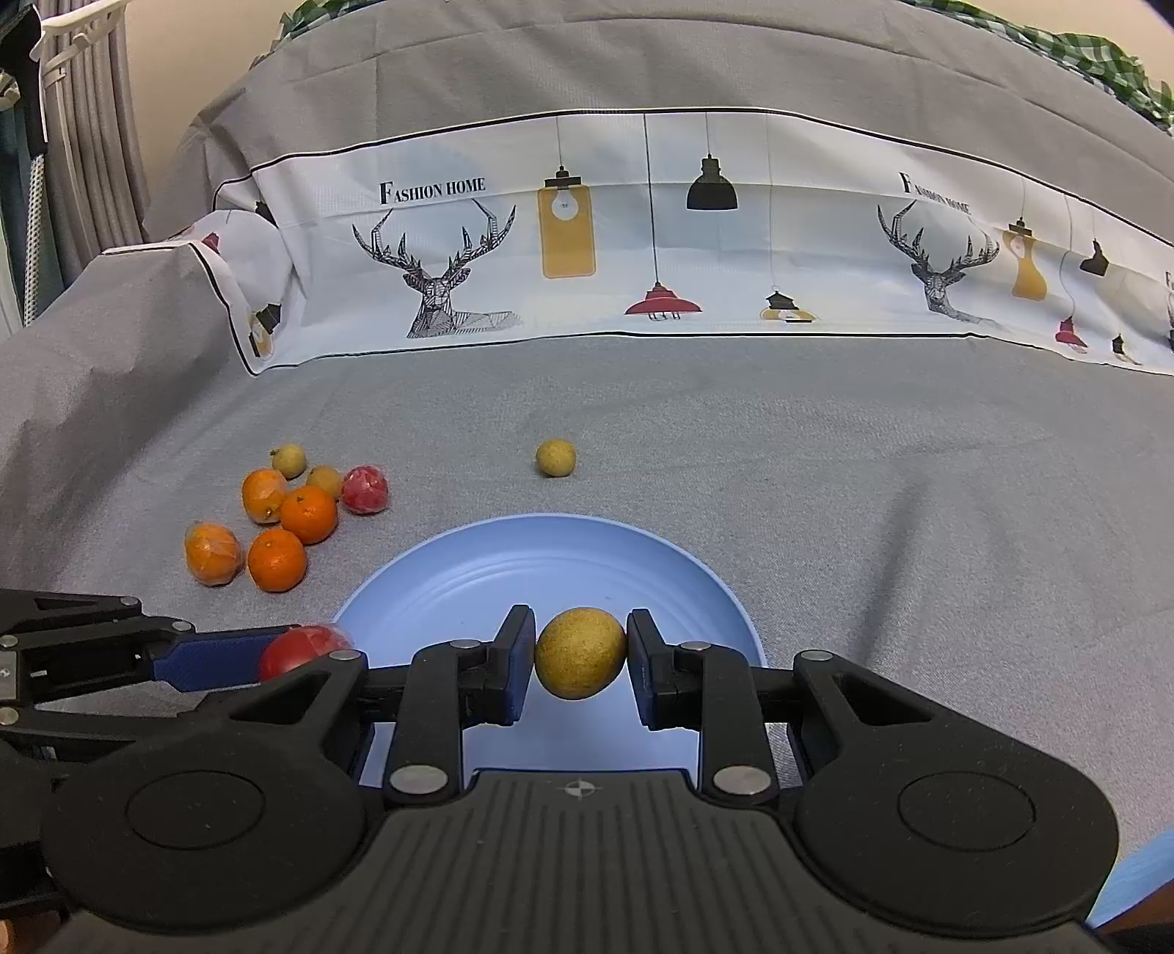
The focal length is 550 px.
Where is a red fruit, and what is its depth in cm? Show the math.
Pixel: (365, 485)
Edges: (365, 465), (365, 514)
Size in pixels = 514 − 465 = 49 px
True size ≈ 3.1 cm
Distance from the camera = focal length × true size / size in pixels = 550 × 3.1 / 49 = 34.8 cm
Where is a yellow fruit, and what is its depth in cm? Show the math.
Pixel: (580, 650)
Edges: (580, 607), (580, 698)
Size in pixels = 698 − 607 = 91 px
True size ≈ 2.3 cm
Distance from the camera = focal length × true size / size in pixels = 550 × 2.3 / 91 = 13.9 cm
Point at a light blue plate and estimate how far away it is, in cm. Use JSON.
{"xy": [454, 588], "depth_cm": 28.3}
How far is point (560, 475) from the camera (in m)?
0.37
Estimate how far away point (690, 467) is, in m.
0.36
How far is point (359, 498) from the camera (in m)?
0.33
